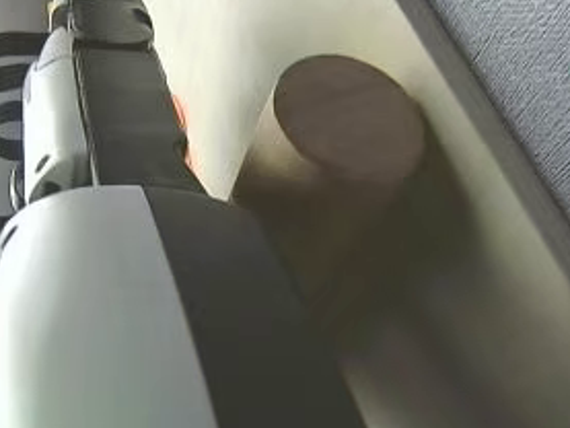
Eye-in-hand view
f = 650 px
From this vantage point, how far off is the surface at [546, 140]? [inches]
around 3.9 in
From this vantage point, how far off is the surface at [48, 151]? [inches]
around 4.0 in
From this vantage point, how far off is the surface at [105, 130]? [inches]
around 4.0 in
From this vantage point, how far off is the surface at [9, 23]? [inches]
around 14.1 in
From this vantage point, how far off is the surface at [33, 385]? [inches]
around 2.4 in
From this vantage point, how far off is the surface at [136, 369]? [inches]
around 2.3 in
